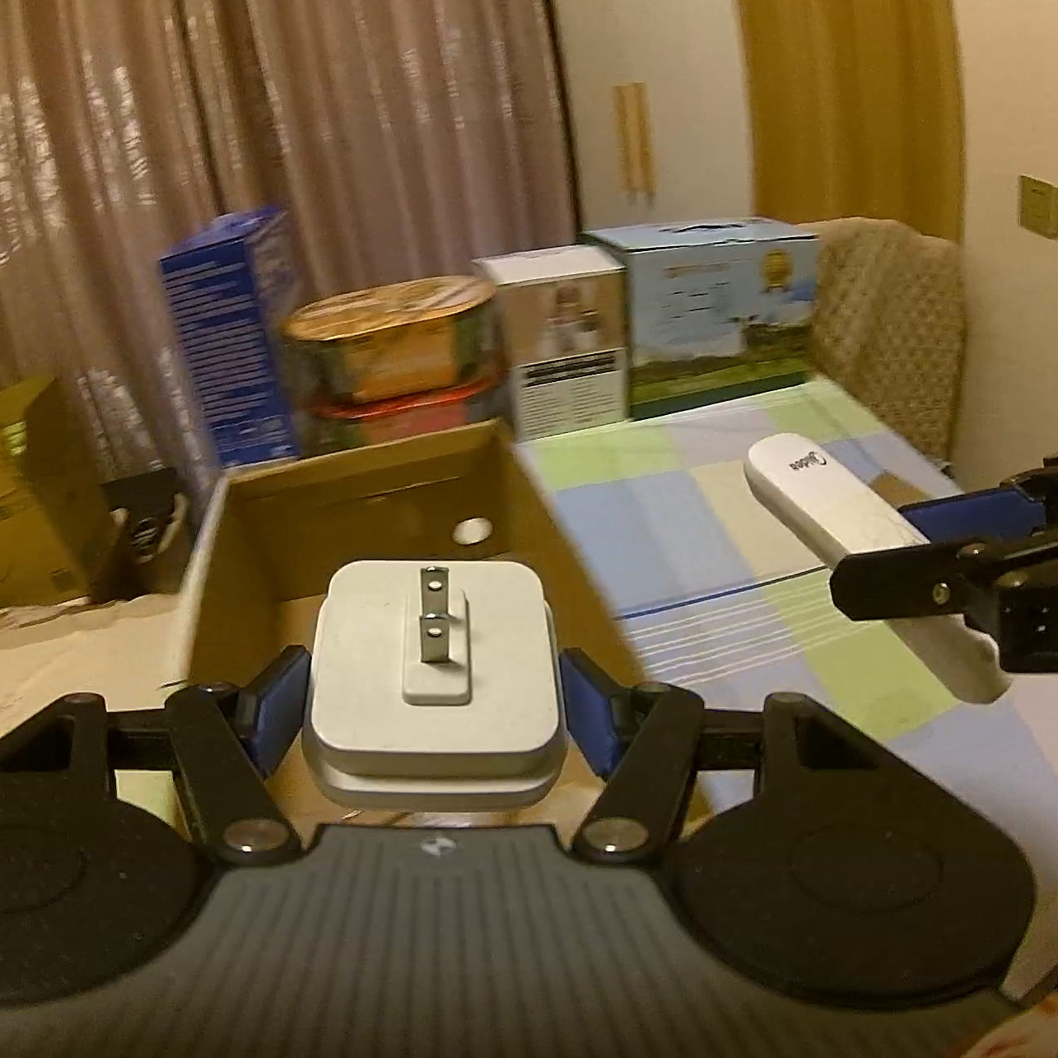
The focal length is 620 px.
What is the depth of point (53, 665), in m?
0.861
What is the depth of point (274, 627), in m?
0.479
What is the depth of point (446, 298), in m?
0.571
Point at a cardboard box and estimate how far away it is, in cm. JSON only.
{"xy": [558, 301], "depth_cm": 58.6}
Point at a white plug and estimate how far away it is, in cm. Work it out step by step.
Location: (435, 695)
Endpoints: (311, 685), (558, 686)
Apparent size = √((558 − 311)² + (686 − 685)²) = 247 px
Physical size ≈ 5.4 cm
Distance = focal length × physical size ÷ apparent size = 620 × 5.4 ÷ 247 = 13.6 cm
